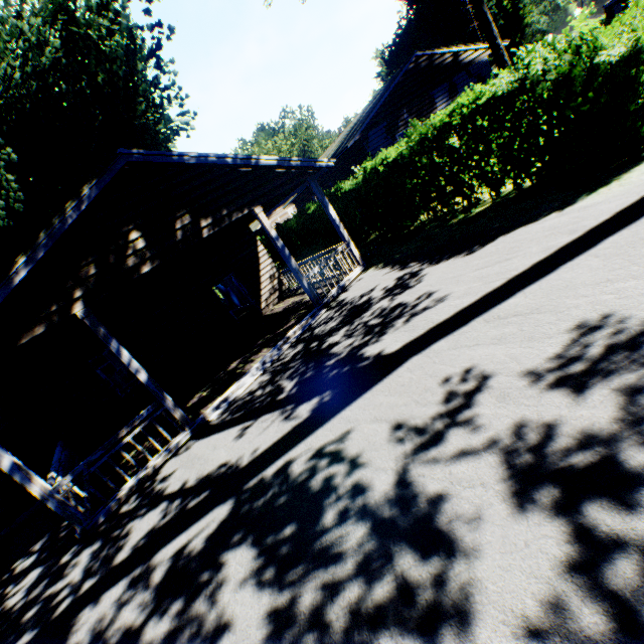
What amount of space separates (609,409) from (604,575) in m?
1.38

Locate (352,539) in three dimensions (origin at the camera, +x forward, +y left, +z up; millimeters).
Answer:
(3145, -300, -2127)

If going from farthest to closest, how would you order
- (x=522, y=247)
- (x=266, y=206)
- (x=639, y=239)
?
1. (x=266, y=206)
2. (x=522, y=247)
3. (x=639, y=239)

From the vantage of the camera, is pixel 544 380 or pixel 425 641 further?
pixel 544 380

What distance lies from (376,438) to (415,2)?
72.5 m

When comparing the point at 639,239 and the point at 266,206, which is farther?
the point at 266,206

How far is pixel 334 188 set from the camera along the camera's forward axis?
46.1 feet

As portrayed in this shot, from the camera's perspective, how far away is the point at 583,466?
2.57 metres

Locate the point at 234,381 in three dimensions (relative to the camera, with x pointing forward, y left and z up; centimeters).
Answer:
(882, 238, -164)

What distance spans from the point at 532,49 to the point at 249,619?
408 inches

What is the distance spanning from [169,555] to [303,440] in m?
2.37

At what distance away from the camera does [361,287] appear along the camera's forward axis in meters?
9.97

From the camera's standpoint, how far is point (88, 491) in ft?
25.9

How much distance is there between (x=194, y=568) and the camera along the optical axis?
4.01m

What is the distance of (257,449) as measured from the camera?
18.1 ft

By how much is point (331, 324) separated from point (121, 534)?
607 cm

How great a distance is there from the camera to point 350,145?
1833cm

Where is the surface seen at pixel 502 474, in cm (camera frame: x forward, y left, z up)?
(287, -161, -136)

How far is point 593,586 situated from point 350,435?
109 inches

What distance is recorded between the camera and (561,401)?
3.12 m

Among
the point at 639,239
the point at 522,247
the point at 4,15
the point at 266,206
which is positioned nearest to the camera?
the point at 639,239

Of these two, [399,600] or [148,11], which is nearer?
[399,600]

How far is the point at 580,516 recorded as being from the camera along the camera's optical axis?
2314 millimetres
